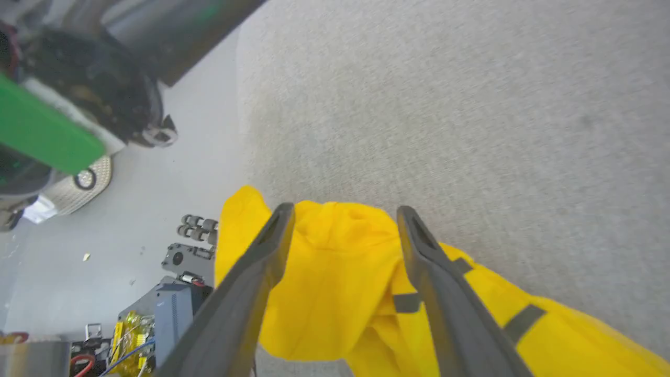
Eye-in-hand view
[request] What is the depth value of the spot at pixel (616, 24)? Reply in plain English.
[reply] That's 15.9 cm.
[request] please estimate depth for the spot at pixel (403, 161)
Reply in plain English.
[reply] Looks like 18.0 cm.
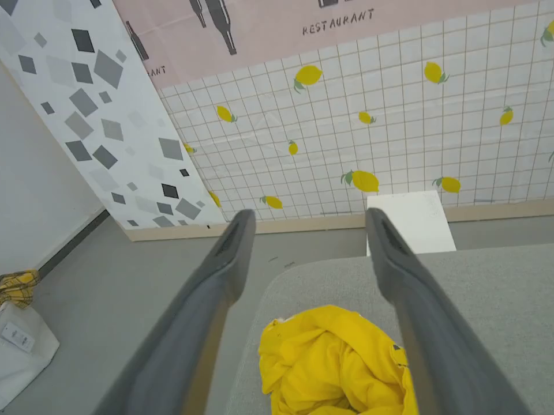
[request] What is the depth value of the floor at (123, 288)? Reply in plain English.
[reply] That's 115.9 cm.
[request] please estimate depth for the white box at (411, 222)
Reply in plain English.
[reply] Looks like 76.7 cm.
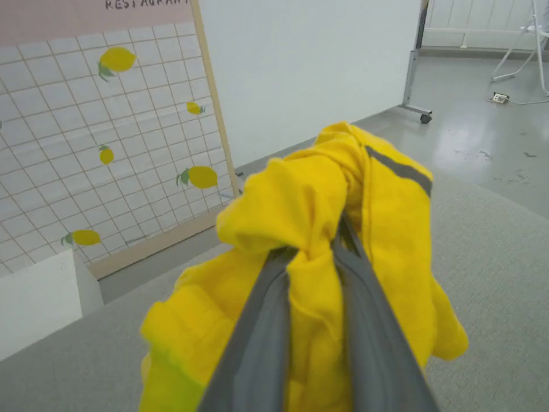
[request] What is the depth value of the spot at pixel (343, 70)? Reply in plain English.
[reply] That's 119.7 cm.
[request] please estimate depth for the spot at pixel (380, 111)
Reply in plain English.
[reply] Looks like 147.2 cm.
